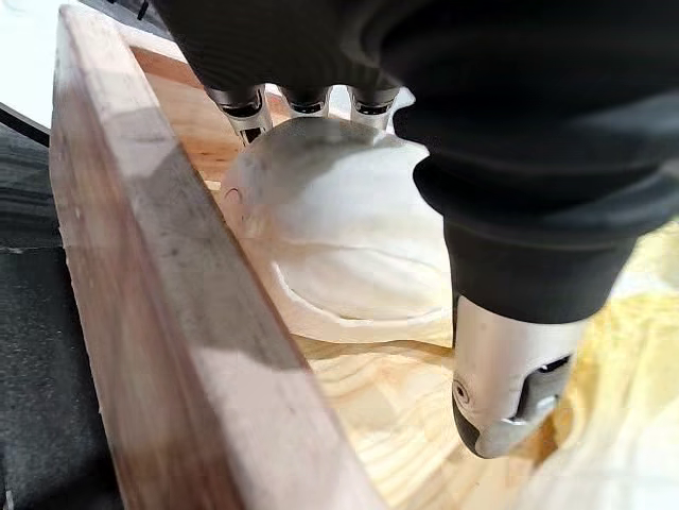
wooden crate position in the image: (158, 276)
estimated 3D distance, point (164, 493) to point (247, 120): 0.13 meters.
closer to viewer point (241, 259) vs point (303, 459): Point (303, 459).
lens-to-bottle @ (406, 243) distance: Not in view.
